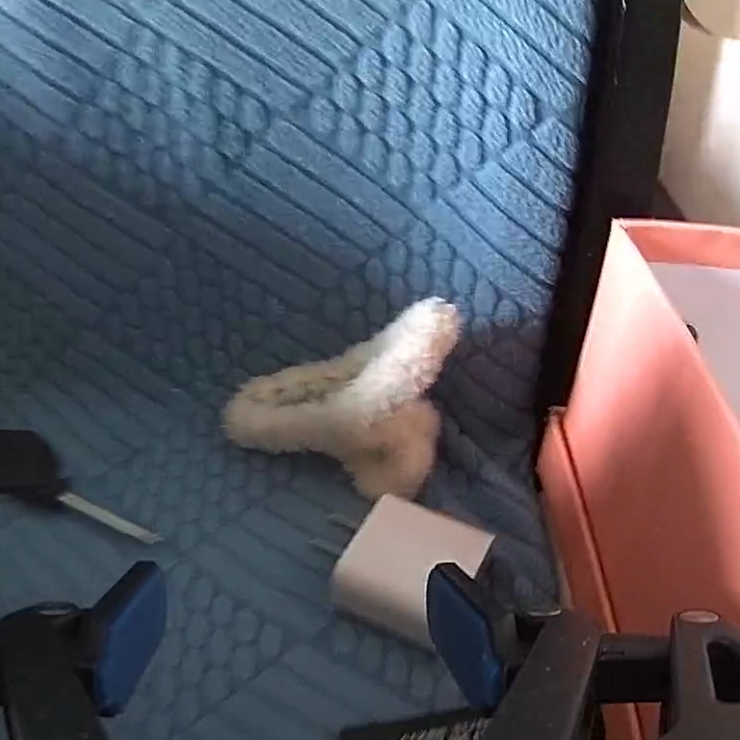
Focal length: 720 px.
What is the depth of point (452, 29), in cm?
21.0
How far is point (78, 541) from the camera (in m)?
0.26
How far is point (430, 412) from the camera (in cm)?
27.3
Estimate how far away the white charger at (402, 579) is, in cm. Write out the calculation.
Physical size ≈ 4.3 cm
Opposite edges: (381, 628), (433, 510)
Size in pixels = √((433 - 381)² + (628 - 510)²) = 129 px
Depth = focal length · physical size / size in pixels = 720 · 4.3 / 129 = 24.0 cm
